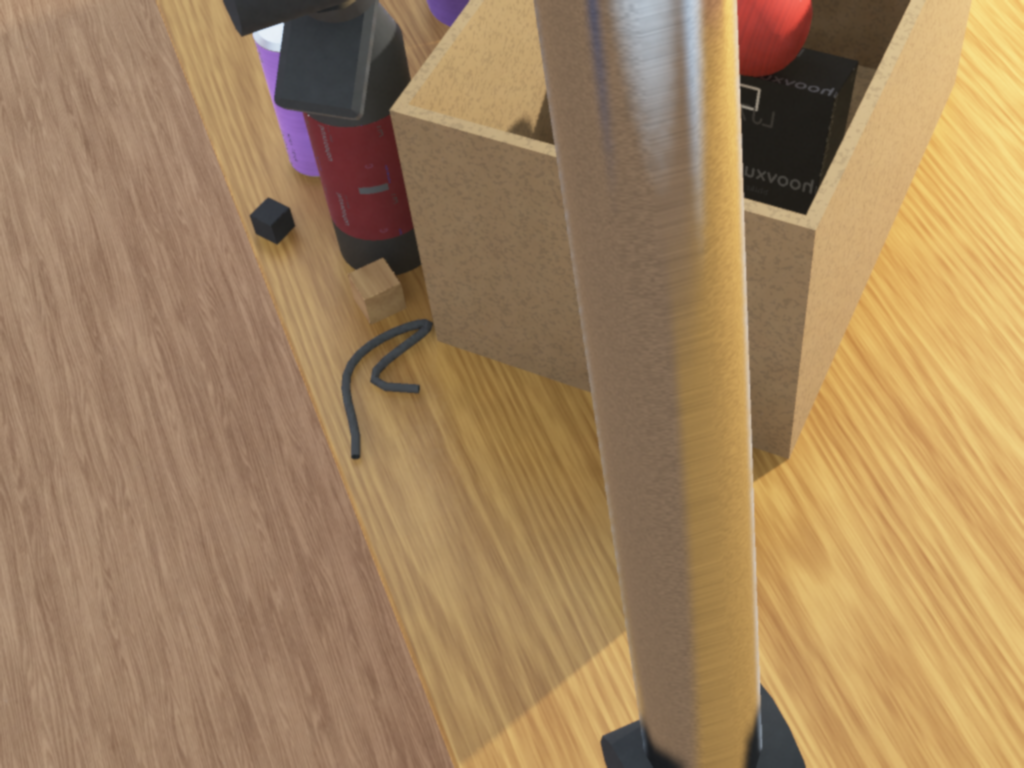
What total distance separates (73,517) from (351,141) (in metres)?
1.03

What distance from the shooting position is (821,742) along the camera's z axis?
835 millimetres

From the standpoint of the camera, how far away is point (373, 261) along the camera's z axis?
3.485ft

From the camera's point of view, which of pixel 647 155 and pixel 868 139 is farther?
pixel 868 139

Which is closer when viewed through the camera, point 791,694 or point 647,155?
point 647,155

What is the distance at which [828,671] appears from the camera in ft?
2.82

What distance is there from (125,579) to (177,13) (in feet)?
2.54

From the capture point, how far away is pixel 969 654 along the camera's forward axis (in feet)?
2.82

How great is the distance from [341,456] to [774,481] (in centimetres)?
28.7

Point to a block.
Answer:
(272,220)

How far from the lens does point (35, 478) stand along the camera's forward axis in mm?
1880

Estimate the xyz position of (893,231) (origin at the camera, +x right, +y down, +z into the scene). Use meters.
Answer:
(0.276, -0.110, 1.058)

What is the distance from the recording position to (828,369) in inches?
38.97

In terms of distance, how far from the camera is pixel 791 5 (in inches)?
37.48

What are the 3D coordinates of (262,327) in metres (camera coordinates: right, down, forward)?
(-0.341, -0.077, 1.997)

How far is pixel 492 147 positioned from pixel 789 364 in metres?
0.22

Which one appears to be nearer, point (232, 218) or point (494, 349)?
point (494, 349)

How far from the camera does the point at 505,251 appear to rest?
3.001 ft
